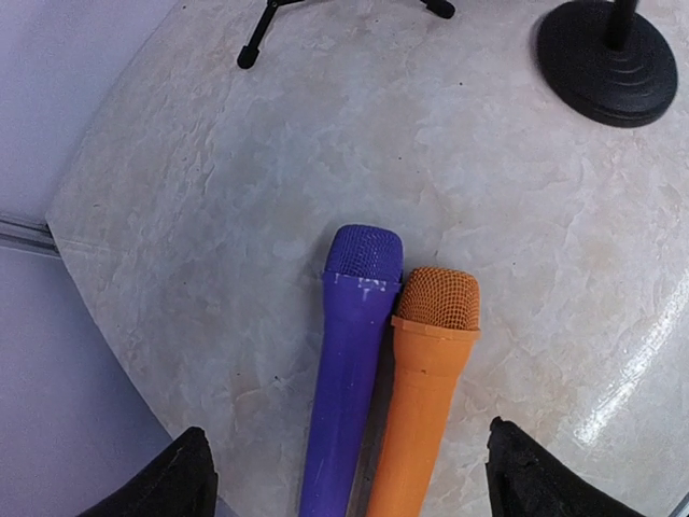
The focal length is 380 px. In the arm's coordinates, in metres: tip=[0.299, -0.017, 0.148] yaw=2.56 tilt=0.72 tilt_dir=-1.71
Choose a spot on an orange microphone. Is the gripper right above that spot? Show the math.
Orange microphone: at (436, 320)
Going straight down, the gripper lands at: (417, 388)
Gap right in the picture ≈ 0.012 m
Gap up in the picture ≈ 0.035 m
Picture right, in the arm's axes = (cos(yaw), sin(yaw)) = (cos(2.56), sin(2.56)) = (-0.836, 0.549)
Picture up, in the arm's axes = (-sin(yaw), cos(yaw)) = (-0.549, -0.836)
Move = gap right · picture right + gap up · picture up = 0.012 · (-0.836, 0.549) + 0.035 · (-0.549, -0.836) = (-0.029, -0.023) m
Target = tip + move = (0.299, -0.017) + (-0.029, -0.023) = (0.270, -0.040) m
Length of the move = √((-0.029)² + (-0.023)²) = 0.037 m
Lined up (within 0.02 m)? 0.037 ≥ 0.02, so no
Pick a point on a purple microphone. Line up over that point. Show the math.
Purple microphone: at (362, 275)
Going straight down, the gripper lands at: (417, 388)
Gap right in the picture ≈ -0.026 m
Gap up in the picture ≈ 0.061 m
Picture right, in the arm's axes = (cos(yaw), sin(yaw)) = (cos(2.56), sin(2.56)) = (-0.836, 0.549)
Picture up, in the arm's axes = (-sin(yaw), cos(yaw)) = (-0.549, -0.836)
Move = gap right · picture right + gap up · picture up = -0.026 · (-0.836, 0.549) + 0.061 · (-0.549, -0.836) = (-0.012, -0.065) m
Target = tip + move = (0.299, -0.017) + (-0.012, -0.065) = (0.287, -0.082) m
Length of the move = √((-0.012)² + (-0.065)²) = 0.066 m
Lined up to begin with (within 0.02 m)? 0.066 ≥ 0.02, so no
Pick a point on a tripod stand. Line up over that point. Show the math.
Tripod stand: at (244, 59)
Going straight down, the gripper lands at: (417, 388)
Gap right in the picture ≈ -0.138 m
Gap up in the picture ≈ 0.266 m
Picture right, in the arm's axes = (cos(yaw), sin(yaw)) = (cos(2.56), sin(2.56)) = (-0.836, 0.549)
Picture up, in the arm's axes = (-sin(yaw), cos(yaw)) = (-0.549, -0.836)
Move = gap right · picture right + gap up · picture up = -0.138 · (-0.836, 0.549) + 0.266 · (-0.549, -0.836) = (-0.031, -0.298) m
Target = tip + move = (0.299, -0.017) + (-0.031, -0.298) = (0.268, -0.315) m
Length of the move = √((-0.031)² + (-0.298)²) = 0.300 m
Lined up to begin with (within 0.02 m)? 0.300 ≥ 0.02, so no
